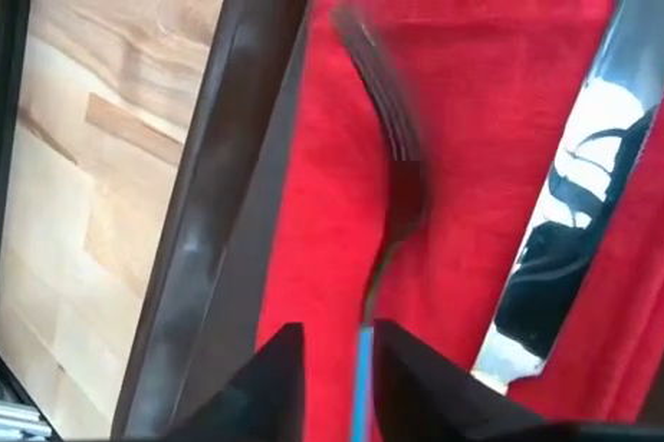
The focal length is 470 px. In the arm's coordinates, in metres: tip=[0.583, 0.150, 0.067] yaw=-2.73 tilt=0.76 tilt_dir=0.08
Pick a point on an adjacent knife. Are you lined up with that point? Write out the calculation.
Adjacent knife: pixel (569, 215)
Going straight down, the gripper lands at: (421, 306)
Offset right in the image ~ 0.038 m
Offset up in the image ~ 0.029 m
Image right, in the arm's axes = (cos(yaw), sin(yaw)) = (cos(-2.73), sin(-2.73)) = (-0.916, -0.400)
Image up, in the arm's axes = (-sin(yaw), cos(yaw)) = (0.400, -0.916)
Move = offset right * image right + offset up * image up = 0.038 * (-0.916, -0.400) + 0.029 * (0.400, -0.916) = (-0.023, -0.042) m
Target = tip + move = (0.583, 0.150) + (-0.023, -0.042) = (0.560, 0.108) m
Length of the move = sqrt((-0.023)**2 + (-0.042)**2) = 0.048 m
Lined up (within 0.02 m)? 0.048 >= 0.02, so no
